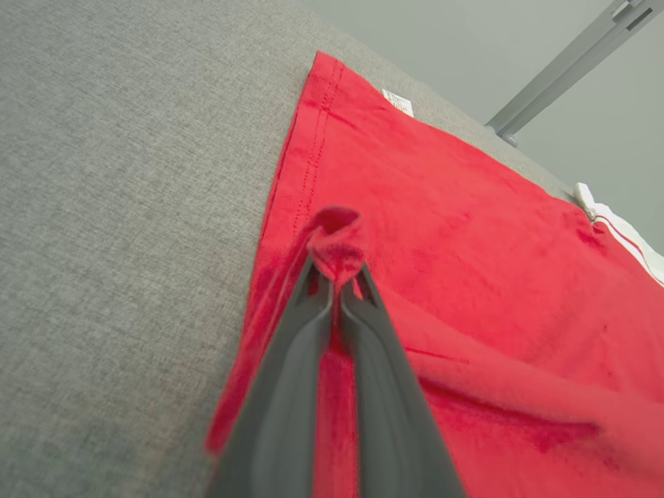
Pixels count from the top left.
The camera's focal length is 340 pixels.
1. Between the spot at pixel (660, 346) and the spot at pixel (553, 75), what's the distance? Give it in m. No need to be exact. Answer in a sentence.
The Euclidean distance from the spot at pixel (660, 346) to the spot at pixel (553, 75) measures 0.46 meters.
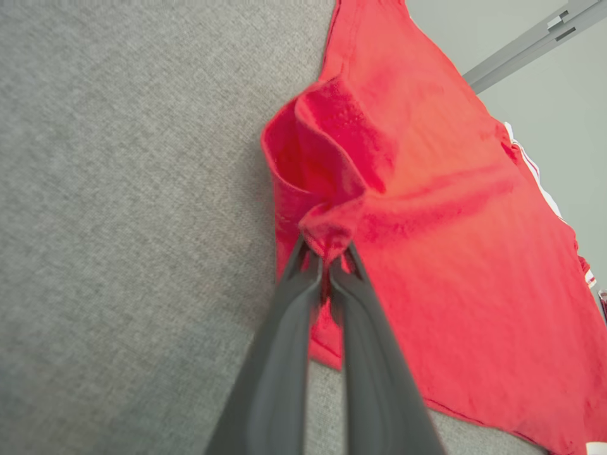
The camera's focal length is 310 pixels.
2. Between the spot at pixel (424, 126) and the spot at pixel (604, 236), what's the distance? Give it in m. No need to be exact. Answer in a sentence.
The Euclidean distance from the spot at pixel (424, 126) to the spot at pixel (604, 236) measures 1.00 meters.
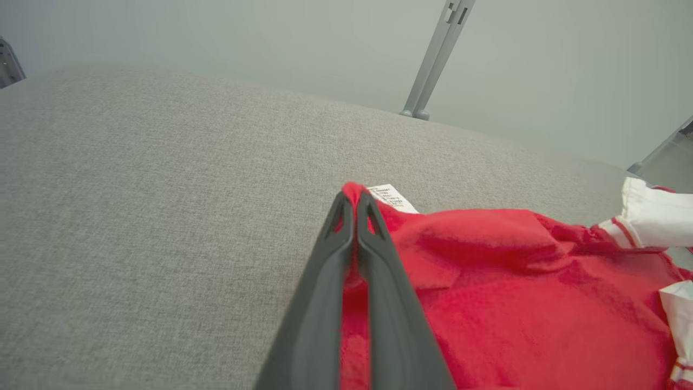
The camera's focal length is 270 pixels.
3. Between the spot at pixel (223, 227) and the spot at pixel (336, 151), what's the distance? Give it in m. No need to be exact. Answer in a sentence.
The Euclidean distance from the spot at pixel (223, 227) to the spot at pixel (336, 151) measures 0.13 meters.
